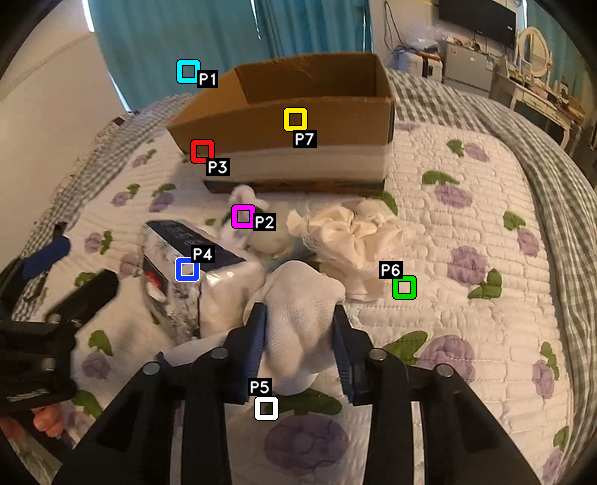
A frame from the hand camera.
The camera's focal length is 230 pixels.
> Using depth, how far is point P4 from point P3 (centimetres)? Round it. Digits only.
14
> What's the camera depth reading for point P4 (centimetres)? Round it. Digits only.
12
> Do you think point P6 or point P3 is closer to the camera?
point P6
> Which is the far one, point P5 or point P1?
point P1
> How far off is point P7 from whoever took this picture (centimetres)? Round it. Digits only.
16
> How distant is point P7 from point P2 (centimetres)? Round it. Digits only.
9
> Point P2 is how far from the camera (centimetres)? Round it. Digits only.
18
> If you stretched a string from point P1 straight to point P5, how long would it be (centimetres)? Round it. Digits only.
146
